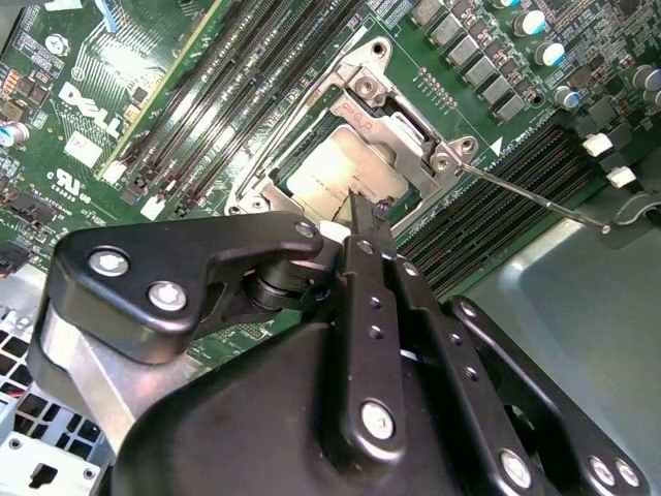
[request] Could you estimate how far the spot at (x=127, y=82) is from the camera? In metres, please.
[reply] Somewhere near 0.163 metres.
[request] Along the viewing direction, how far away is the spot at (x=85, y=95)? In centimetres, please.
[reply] It's 16.5 centimetres away.
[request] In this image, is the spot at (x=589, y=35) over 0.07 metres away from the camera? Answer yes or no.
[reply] yes
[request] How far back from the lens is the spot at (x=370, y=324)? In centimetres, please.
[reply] The spot at (x=370, y=324) sits about 8.6 centimetres away.
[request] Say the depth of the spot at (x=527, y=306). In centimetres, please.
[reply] Its depth is about 18.9 centimetres.
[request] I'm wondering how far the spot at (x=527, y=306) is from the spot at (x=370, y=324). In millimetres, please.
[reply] That's roughly 133 millimetres.
